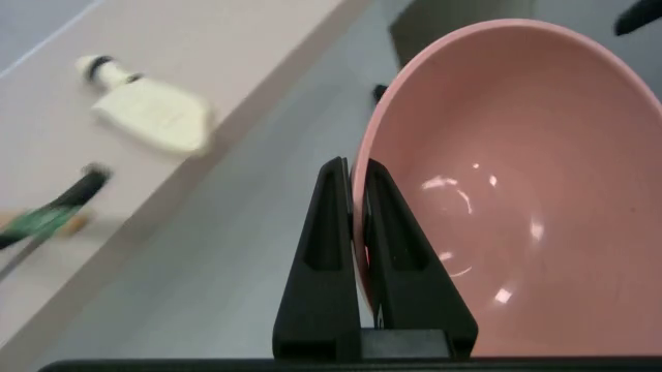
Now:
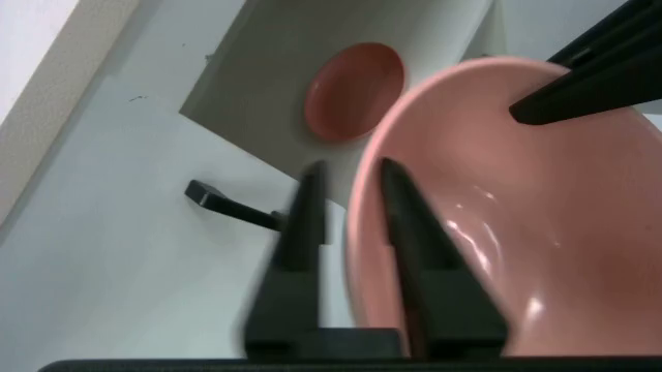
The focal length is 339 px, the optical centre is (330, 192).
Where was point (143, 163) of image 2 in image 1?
[370, 56]
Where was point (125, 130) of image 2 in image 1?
[373, 29]
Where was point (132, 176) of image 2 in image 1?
[364, 61]
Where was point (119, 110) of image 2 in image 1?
[377, 14]
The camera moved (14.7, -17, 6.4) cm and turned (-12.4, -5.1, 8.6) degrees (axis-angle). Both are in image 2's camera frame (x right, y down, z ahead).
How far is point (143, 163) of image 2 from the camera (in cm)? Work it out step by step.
In image 1: (370, 56)
Lens distortion: small
Corrected for the turn = (370, 56) rotated by (12.4, 5.1, -8.6) degrees = (378, -49)
Shift in x = 378 - 143 = 235 px
Pixels from centre = 378 - 330 = 48 px
Depth = (focal length × move right - pixels from centre × move ahead) / shift = (339 × 14.7 - 48 × 6.4) / 235 = (4983.3 - 307.2) / 235 = 4676.1 / 235 = 19.9 cm
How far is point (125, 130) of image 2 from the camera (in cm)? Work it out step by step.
In image 1: (373, 29)
Lens distortion: small
Corrected for the turn = (373, 29) rotated by (12.4, 5.1, -8.6) degrees = (378, -85)
Shift in x = 378 - 125 = 253 px
Pixels from centre = 378 - 330 = 48 px
Depth = (focal length × move right - pixels from centre × move ahead) / shift = (339 × 14.7 - 48 × 6.4) / 253 = (4983.3 - 307.2) / 253 = 4676.1 / 253 = 18.5 cm
